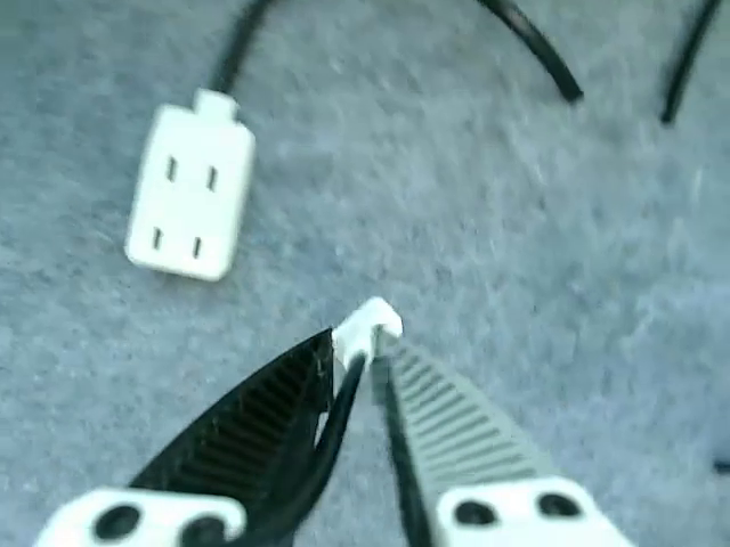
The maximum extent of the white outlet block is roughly 56 mm.
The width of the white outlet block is 31 mm.
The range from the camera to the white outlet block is 154 mm.
